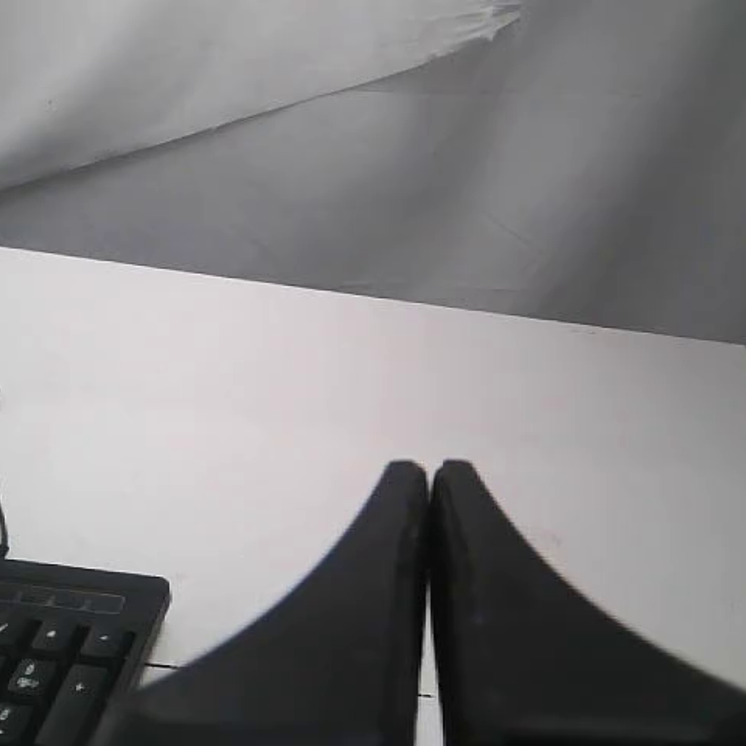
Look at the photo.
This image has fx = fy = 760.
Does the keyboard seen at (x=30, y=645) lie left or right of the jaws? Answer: left
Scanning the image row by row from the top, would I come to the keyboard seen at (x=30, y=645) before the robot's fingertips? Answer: no
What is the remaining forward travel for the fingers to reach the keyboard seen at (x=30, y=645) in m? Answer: about 0.14 meters
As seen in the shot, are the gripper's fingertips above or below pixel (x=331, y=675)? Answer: above
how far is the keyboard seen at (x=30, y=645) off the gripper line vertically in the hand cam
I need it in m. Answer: 0.14 meters down
